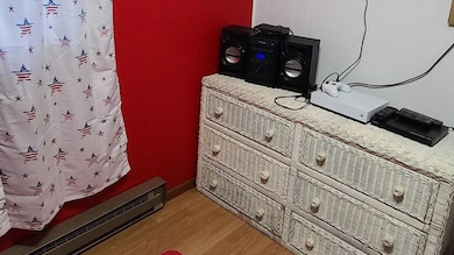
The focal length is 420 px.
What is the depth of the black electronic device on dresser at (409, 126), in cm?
199.8
